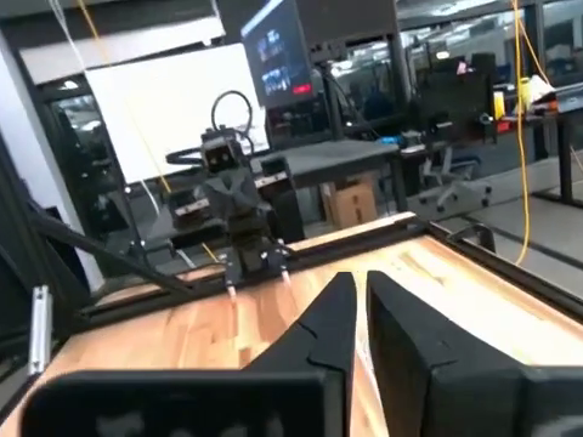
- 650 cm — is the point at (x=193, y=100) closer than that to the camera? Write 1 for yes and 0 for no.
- 1
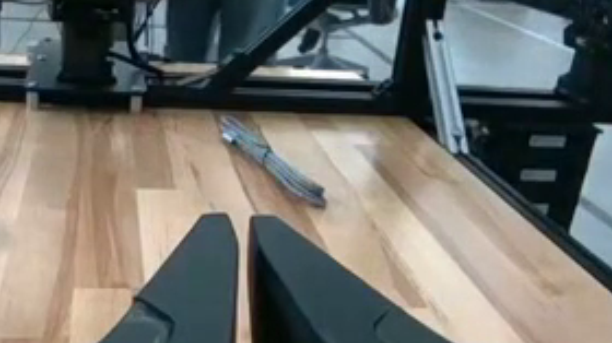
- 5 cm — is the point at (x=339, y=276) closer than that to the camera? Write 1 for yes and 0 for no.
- 0
